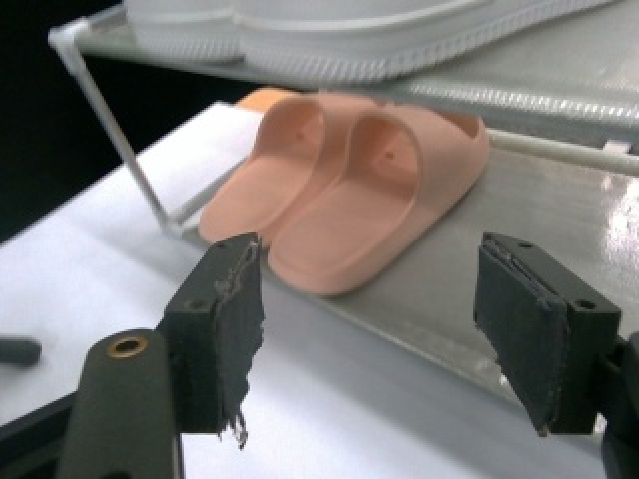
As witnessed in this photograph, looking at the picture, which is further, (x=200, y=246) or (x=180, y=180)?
(x=180, y=180)

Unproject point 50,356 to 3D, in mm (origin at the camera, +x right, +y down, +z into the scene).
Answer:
(-215, 94, 353)

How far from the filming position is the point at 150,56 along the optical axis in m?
0.223

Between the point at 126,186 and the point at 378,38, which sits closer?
the point at 378,38

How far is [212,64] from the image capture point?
201 mm

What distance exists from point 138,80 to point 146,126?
0.124 meters

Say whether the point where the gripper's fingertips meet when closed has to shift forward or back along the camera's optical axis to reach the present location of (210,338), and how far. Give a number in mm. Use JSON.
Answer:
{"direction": "back", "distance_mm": 41}

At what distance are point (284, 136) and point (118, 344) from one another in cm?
41.1

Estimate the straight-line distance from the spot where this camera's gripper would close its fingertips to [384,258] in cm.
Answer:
21.6

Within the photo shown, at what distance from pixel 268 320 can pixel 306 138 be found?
216mm

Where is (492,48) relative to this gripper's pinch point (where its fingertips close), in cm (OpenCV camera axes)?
(5.4, -8.0, 5.2)

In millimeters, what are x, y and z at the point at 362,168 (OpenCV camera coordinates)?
(39, -64, 393)

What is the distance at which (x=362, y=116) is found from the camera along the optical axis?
369mm

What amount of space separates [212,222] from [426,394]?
223mm

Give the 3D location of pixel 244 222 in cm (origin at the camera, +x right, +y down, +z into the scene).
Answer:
(-6.3, -1.4, 36.8)

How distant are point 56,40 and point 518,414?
390mm

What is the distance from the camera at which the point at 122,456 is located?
49 millimetres

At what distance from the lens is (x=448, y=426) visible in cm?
25.1

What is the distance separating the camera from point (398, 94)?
158 millimetres

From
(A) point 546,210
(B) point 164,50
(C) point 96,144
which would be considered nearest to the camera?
(B) point 164,50

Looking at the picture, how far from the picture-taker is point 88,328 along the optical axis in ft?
1.198

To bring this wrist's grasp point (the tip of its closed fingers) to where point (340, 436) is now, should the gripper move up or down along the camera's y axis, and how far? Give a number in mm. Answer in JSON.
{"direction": "down", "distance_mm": 112}

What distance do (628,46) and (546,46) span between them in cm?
2.6

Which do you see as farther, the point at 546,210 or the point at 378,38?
the point at 546,210

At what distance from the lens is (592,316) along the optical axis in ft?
0.221

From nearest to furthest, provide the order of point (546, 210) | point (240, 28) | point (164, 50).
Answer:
point (240, 28) → point (164, 50) → point (546, 210)

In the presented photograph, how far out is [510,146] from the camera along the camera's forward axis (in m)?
0.416
